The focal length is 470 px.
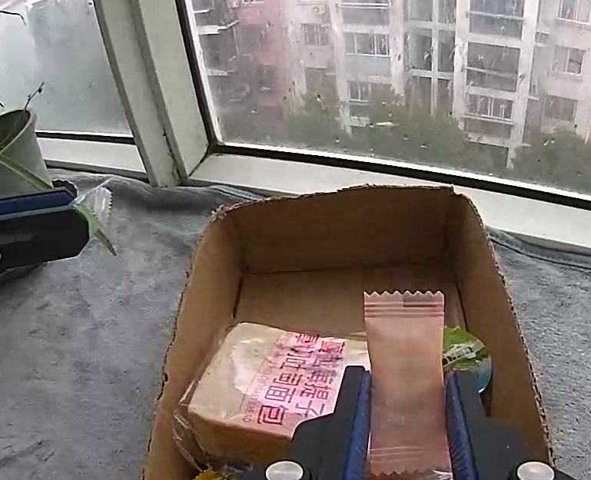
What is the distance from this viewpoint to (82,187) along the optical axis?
49.9 centimetres

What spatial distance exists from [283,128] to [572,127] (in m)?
0.242

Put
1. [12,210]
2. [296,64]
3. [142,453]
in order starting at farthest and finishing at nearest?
[296,64], [142,453], [12,210]

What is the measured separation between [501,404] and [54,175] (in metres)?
0.542

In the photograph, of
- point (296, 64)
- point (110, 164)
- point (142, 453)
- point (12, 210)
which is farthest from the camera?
point (110, 164)

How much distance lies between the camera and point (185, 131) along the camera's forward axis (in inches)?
17.06

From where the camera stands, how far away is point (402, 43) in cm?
31.6

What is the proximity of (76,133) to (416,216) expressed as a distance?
473mm

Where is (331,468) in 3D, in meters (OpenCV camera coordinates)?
(0.005, 0.041, 0.079)

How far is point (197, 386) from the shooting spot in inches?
8.97

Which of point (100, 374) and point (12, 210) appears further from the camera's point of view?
point (100, 374)

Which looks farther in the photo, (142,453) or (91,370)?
(91,370)

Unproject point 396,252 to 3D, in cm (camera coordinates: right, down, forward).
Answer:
(7.0, 0.8, 32.6)

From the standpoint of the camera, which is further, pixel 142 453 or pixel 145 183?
pixel 145 183

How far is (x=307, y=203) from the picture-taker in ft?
1.027

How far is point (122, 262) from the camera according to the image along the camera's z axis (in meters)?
0.397

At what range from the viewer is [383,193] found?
11.99 inches

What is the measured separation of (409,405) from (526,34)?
267mm

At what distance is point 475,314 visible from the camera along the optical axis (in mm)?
266

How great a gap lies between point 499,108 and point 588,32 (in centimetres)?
8.9

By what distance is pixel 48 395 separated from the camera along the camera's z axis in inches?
12.02

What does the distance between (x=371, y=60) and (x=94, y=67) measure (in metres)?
0.323

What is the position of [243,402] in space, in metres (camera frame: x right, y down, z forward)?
(-0.026, 0.074, 0.211)
